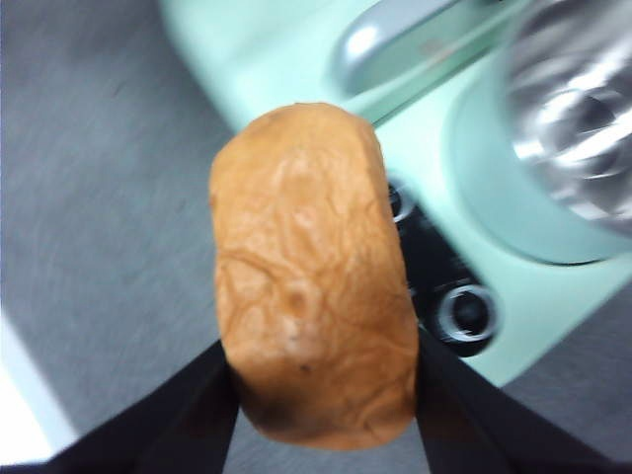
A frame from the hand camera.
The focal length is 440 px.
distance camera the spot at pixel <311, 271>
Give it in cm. 10.0 centimeters
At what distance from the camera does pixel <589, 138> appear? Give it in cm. 27.6 centimeters
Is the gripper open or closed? Closed on an object
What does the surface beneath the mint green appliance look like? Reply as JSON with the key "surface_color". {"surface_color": "dark grey"}
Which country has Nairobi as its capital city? Nairobi is the capital city of Kenya.
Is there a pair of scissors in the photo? No, there are no scissors in the photo.
